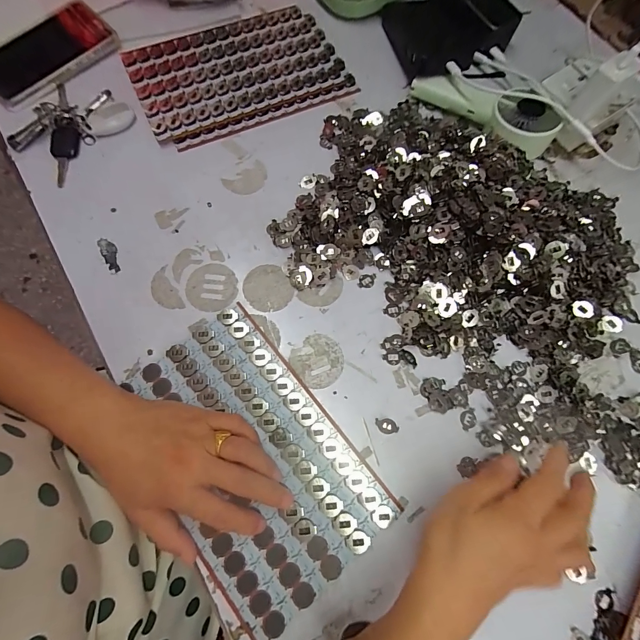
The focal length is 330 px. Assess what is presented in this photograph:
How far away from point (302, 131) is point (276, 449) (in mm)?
373

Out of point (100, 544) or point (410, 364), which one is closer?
point (100, 544)

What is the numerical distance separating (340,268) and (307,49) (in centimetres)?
31.1

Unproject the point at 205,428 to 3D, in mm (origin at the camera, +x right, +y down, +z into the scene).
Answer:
(-96, 91, 279)

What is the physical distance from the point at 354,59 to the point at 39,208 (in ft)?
1.40

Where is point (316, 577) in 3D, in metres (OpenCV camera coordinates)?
(-0.003, 0.216, 0.279)

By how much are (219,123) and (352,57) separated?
0.20 meters

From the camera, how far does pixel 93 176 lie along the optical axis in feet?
1.28

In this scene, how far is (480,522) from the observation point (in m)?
0.24

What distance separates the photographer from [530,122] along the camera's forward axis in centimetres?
39.2

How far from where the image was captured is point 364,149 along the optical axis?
0.40m

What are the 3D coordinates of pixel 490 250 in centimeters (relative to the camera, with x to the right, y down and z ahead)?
(17.3, -7.0, 33.8)

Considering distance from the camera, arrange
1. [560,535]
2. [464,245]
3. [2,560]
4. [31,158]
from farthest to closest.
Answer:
[31,158], [464,245], [560,535], [2,560]

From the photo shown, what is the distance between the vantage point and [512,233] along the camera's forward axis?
341mm

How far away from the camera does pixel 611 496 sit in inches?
12.26

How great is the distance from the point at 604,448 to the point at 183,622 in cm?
43.7

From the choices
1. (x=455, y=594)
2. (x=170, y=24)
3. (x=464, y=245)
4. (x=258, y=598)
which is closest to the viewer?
(x=455, y=594)

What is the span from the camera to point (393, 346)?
343mm

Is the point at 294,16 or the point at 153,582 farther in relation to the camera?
the point at 294,16

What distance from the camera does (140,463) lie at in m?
0.26

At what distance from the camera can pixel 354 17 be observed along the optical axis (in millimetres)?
466

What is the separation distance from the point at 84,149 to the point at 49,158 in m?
0.04

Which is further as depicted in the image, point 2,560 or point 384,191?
point 384,191
